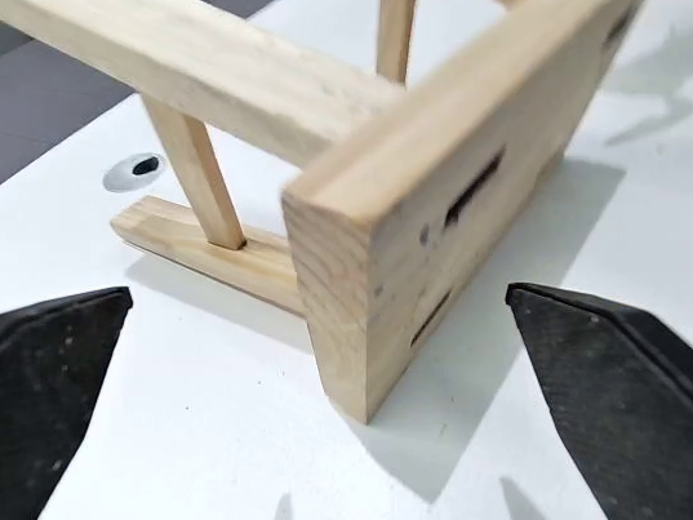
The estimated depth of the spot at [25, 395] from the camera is 6.3 centimetres.
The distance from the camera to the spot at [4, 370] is 5.9 centimetres.
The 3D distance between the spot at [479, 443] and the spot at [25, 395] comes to 14.7 centimetres.
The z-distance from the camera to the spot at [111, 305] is 9.0 centimetres.
